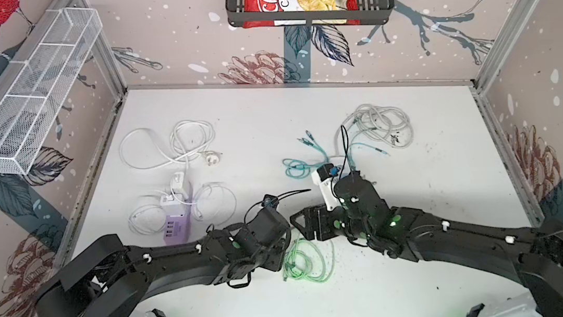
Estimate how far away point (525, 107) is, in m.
1.111
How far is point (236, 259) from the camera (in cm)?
61.7
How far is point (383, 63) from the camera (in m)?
1.247
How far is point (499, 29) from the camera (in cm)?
113.6
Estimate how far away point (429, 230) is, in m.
0.586
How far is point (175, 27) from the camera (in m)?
1.136
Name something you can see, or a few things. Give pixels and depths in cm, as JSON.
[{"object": "white wire mesh basket", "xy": [12, 132], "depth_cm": 72.6}, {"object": "purple socket white cord", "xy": [192, 140], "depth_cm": 110.3}, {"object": "grey power strip cord", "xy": [390, 125], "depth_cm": 113.2}]
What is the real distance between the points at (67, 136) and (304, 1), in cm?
71.1
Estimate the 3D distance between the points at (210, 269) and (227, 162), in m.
0.478
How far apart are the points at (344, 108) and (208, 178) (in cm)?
47.6
